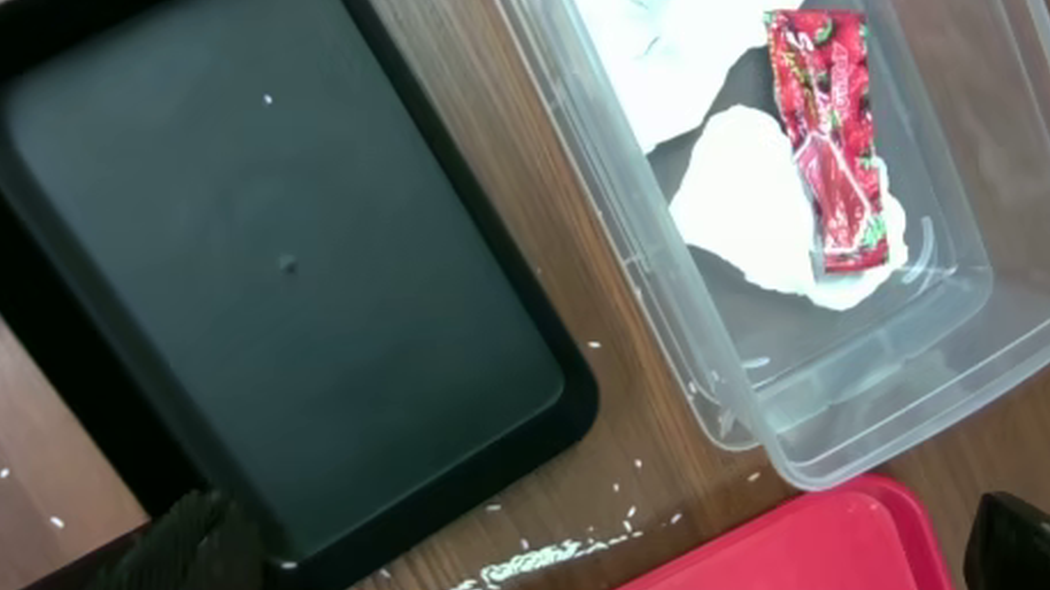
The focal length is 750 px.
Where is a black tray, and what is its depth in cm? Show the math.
Position in the image: (164, 143)
Edge pixels: (45, 369), (440, 122)
Apparent size = √((440 − 45)² + (369 − 122)²) = 466 px
Physical size ≈ 19.4 cm
Distance = focal length × physical size ÷ apparent size = 750 × 19.4 ÷ 466 = 31.2 cm
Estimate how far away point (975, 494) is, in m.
0.439
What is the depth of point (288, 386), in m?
0.347
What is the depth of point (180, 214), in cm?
33.2
